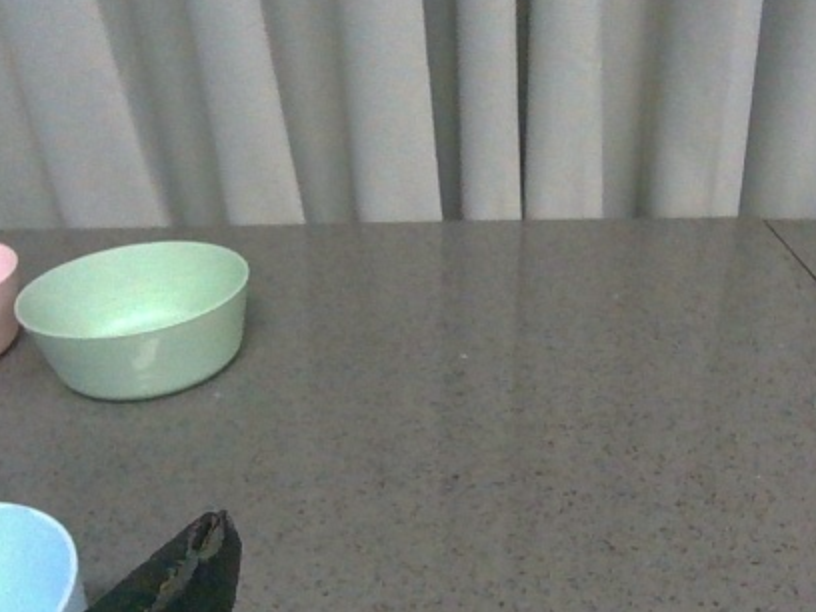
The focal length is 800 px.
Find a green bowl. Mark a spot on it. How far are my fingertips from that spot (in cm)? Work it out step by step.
Where the fingertips would meet: pixel (535, 528), depth ≈ 10.0 cm
Green bowl: pixel (115, 349), depth ≈ 37.8 cm
Ahead = object depth - fingertip depth = 37.8 - 10.0 = 27.8 cm
Right of the fingertips ≈ -17.9 cm
Down from the fingertips ≈ -2.3 cm
Total distance = √(ahead² + right² + down²) = √(27.8² + (-17.9)² + (-2.3)²) = 33.1 cm
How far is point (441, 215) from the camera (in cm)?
66.0
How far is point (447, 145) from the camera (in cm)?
63.3
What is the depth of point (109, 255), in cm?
46.7
